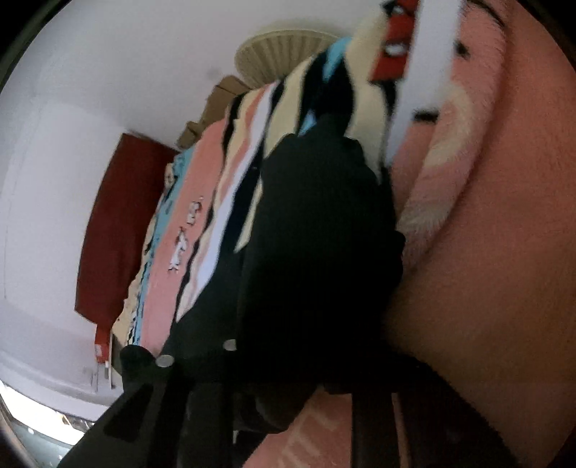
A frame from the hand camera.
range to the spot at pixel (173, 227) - 791 mm
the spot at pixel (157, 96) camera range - 577 mm
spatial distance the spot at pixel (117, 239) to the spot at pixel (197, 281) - 1341 mm
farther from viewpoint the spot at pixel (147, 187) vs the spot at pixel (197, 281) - the spot at pixel (147, 187)
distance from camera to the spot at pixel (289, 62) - 288 mm
